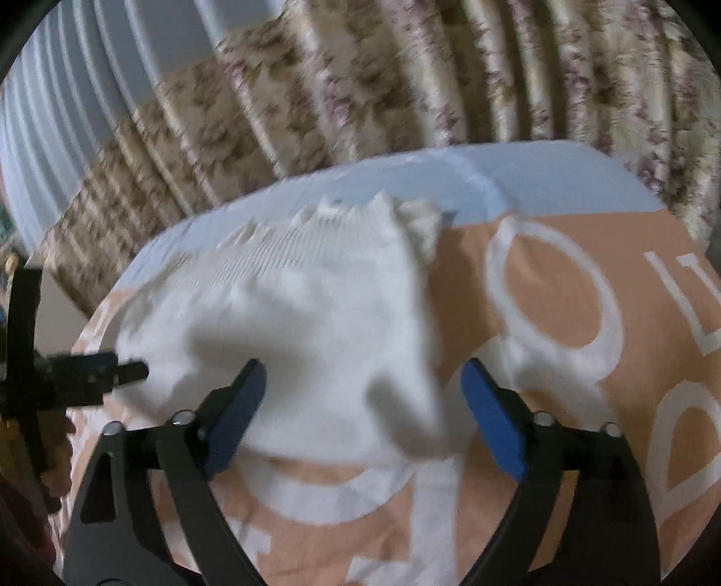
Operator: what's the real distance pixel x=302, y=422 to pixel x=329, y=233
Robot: 201mm
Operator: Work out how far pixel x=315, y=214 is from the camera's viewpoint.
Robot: 342mm
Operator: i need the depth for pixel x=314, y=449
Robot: 134mm
